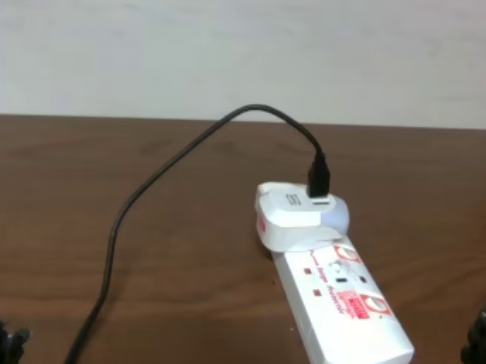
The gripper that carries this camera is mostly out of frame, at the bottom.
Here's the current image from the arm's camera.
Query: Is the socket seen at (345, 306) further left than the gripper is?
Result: no
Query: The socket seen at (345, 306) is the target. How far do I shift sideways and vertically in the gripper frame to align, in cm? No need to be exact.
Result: Move 8 cm to the right and 12 cm down.
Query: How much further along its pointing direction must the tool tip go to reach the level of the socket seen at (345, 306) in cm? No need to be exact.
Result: Looks like 17 cm.
